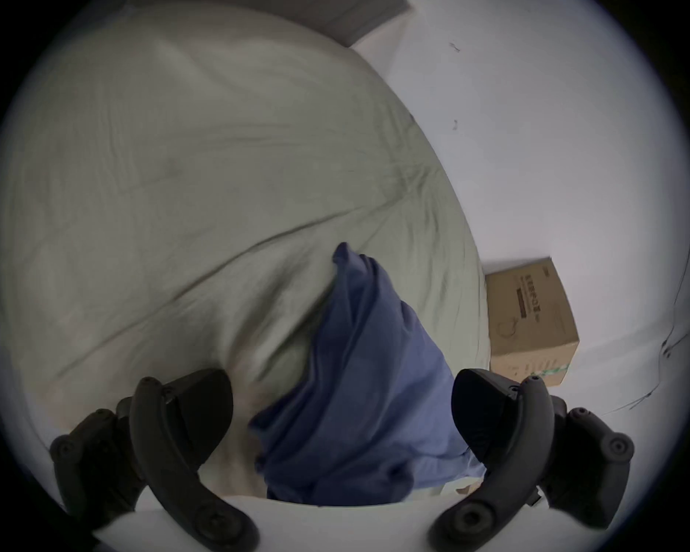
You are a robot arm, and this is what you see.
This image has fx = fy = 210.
> Find the depth of the surface at x=377, y=258. I need it in inches. A rough figure will do.
7 inches
> Find the depth of the surface at x=402, y=132. I need it in inches. A rough figure will do.
15 inches
> Find the depth of the surface at x=496, y=134. I need it in inches. A rough figure will do.
26 inches
> Find the depth of the surface at x=314, y=124. I need it in inches. A rough figure will do.
6 inches
> Find the depth of the surface at x=484, y=234. I need it in inches. A rough figure will do.
41 inches
> Find the depth of the surface at x=404, y=246. I need it in inches. A rough figure will do.
9 inches
> Q: distance between the surface at x=314, y=124 and the surface at x=349, y=198 in inches? A rough figure will do.
3 inches
